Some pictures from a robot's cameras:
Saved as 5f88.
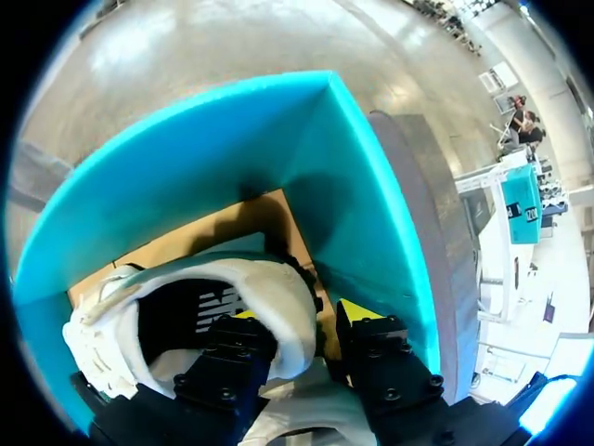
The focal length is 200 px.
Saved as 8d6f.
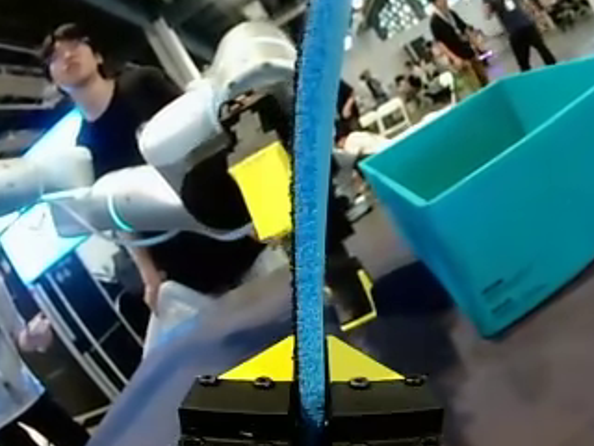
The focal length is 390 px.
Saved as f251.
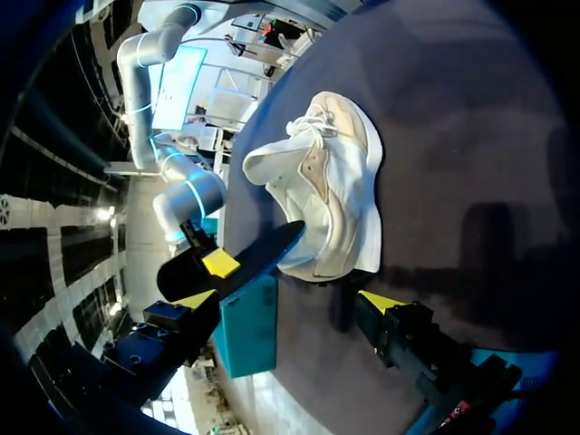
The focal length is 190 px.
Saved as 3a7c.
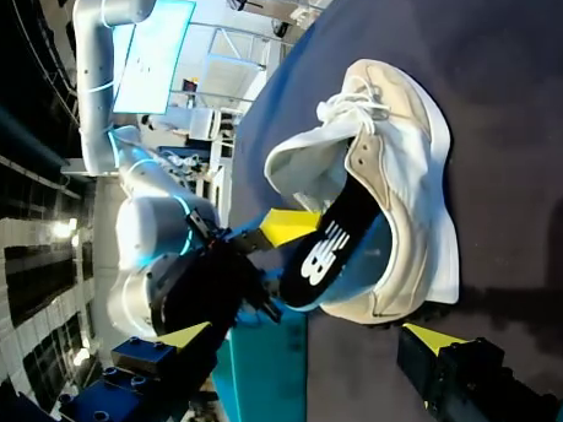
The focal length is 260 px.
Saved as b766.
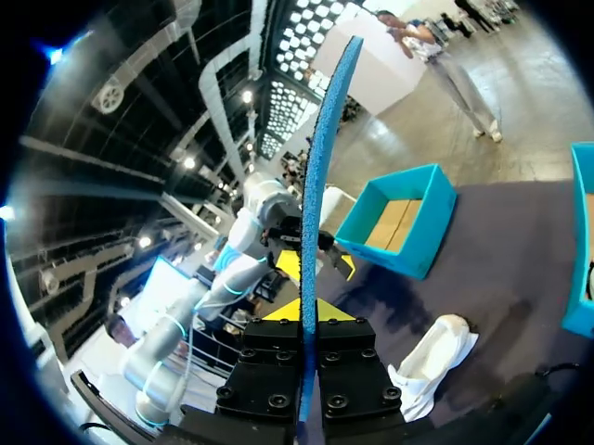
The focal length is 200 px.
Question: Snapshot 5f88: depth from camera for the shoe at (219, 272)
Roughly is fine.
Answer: about 83 millimeters

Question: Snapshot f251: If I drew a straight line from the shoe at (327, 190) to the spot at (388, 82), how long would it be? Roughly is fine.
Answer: about 206 millimeters

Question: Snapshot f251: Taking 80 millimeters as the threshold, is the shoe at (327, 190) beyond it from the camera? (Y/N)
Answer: Y

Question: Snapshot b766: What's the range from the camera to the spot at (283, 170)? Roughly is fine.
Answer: about 7038 millimeters

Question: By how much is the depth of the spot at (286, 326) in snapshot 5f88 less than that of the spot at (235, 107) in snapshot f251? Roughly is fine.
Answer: 3530 millimeters

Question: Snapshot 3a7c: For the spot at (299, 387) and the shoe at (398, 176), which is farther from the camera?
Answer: the spot at (299, 387)

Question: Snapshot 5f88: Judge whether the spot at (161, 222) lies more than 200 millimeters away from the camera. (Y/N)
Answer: N

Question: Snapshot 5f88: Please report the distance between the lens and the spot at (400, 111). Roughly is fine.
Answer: about 1344 millimeters

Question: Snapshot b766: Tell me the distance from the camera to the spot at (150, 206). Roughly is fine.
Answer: about 4846 millimeters

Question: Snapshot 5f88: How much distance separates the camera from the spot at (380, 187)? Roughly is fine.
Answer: about 66 millimeters

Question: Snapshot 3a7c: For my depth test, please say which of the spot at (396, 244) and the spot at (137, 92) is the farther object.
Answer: the spot at (137, 92)

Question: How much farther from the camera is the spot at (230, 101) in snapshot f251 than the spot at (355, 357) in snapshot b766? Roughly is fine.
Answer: 3311 millimeters

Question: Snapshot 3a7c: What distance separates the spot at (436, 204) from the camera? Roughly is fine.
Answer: about 200 millimeters

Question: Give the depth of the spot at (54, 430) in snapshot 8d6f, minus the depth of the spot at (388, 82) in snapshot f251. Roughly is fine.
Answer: 1065 millimeters

